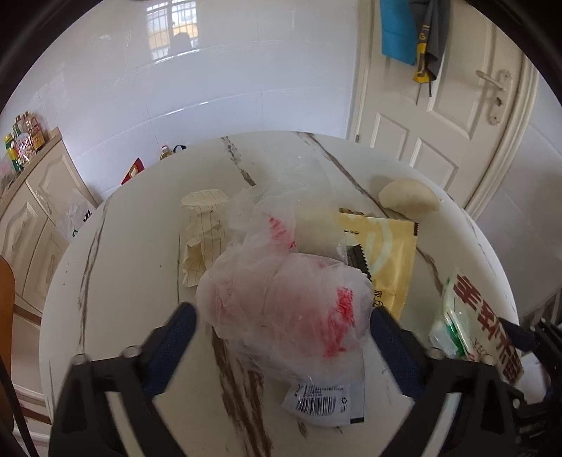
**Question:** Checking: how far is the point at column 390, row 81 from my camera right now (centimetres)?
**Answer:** 84.2 cm.

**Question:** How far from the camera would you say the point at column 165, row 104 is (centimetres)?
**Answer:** 84.0 cm.

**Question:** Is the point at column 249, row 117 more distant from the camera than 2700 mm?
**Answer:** No.

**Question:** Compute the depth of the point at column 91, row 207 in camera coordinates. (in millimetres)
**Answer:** 927 mm.

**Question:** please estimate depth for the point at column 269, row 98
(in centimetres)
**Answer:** 104.4 cm.

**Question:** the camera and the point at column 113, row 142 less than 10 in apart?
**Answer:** No.

